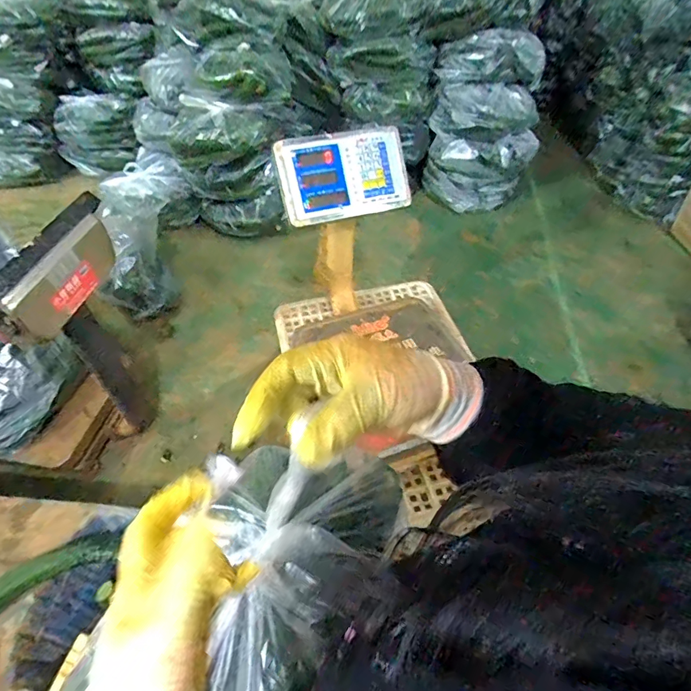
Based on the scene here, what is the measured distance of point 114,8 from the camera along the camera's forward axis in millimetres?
1747

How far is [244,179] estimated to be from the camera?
1.453m

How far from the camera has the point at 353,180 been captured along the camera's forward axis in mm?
821

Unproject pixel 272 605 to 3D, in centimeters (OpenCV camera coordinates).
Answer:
(-5.4, 19.1, 33.0)

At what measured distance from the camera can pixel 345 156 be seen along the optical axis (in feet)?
2.652

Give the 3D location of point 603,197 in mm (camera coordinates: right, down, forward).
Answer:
(1000, -572, 1739)

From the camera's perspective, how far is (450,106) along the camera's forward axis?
4.821 feet

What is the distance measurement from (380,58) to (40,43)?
1.310 metres

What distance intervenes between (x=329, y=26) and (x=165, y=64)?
58.3cm

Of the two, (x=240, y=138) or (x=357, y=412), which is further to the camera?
(x=240, y=138)

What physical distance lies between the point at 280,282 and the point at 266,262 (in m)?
0.150

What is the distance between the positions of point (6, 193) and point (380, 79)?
1.554 m

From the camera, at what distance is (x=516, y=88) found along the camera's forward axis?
146.6 centimetres

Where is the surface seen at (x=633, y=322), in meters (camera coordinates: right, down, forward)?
(0.805, -0.063, 1.255)

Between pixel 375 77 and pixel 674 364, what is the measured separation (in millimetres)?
1263

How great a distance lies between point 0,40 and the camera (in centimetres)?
164.5

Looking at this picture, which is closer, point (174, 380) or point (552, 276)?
point (174, 380)

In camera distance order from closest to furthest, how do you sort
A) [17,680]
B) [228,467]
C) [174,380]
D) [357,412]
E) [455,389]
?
[357,412], [455,389], [228,467], [17,680], [174,380]

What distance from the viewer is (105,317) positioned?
1.202m

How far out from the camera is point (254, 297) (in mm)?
1496

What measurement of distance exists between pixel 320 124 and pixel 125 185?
0.704m

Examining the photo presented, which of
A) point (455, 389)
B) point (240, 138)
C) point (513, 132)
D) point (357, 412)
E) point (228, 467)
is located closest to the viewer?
point (357, 412)

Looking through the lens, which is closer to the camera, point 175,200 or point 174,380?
point 174,380
